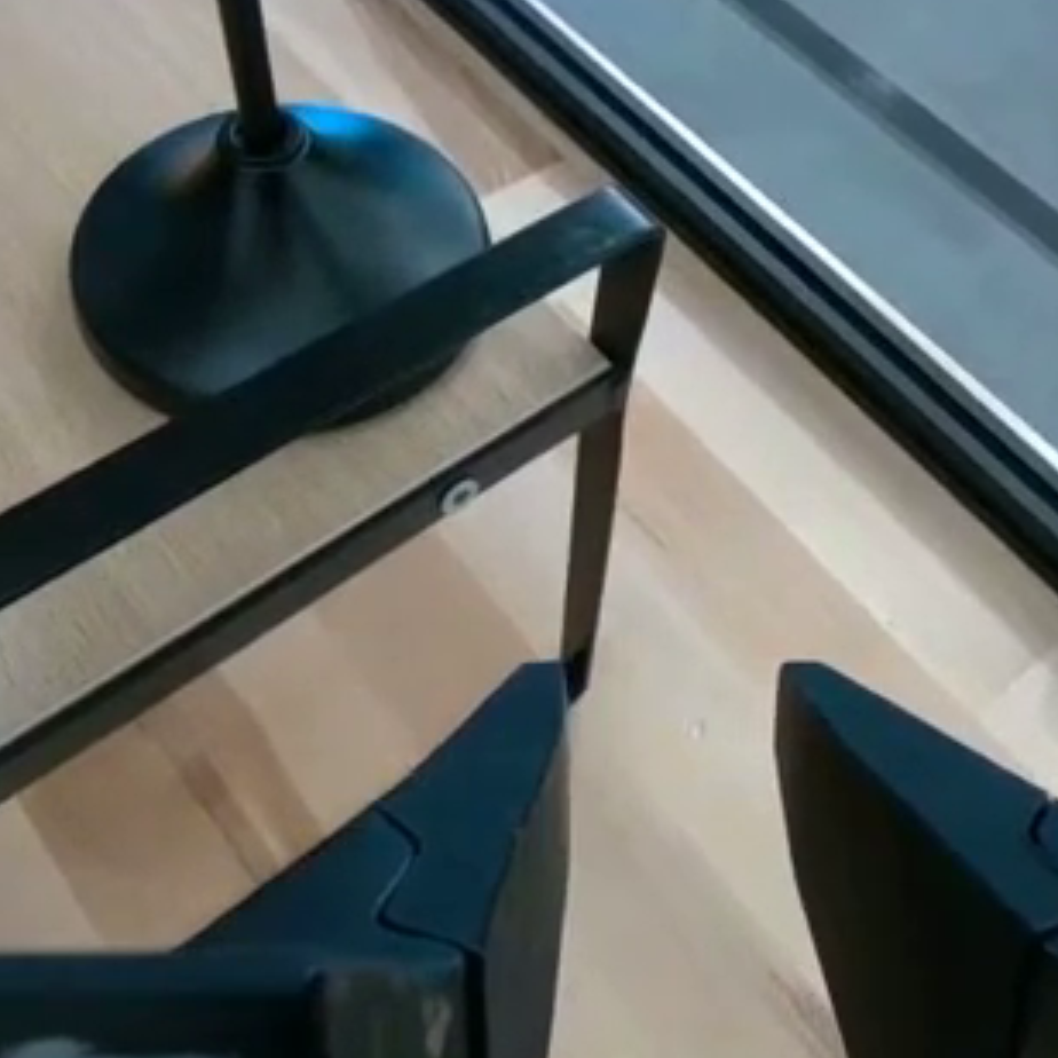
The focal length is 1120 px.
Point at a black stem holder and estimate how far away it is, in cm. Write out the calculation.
Position in the image: (269, 224)
Edge pixels: (80, 312), (321, 106)
Size in pixels = √((321 - 80)² + (312 - 106)²) = 317 px
Real size ≈ 5.1 cm
Depth = focal length · real size / size in pixels = 1120 · 5.1 / 317 = 18.0 cm
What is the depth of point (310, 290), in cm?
16.9
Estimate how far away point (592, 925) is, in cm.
28.3
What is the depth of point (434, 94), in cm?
42.7
